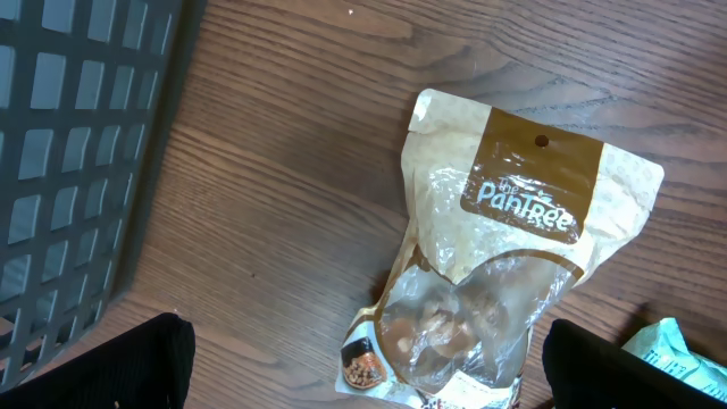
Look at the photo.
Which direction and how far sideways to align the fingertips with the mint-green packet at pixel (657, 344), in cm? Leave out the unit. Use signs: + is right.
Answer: +18.0
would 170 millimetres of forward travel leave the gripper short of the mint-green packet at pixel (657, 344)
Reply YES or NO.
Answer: NO
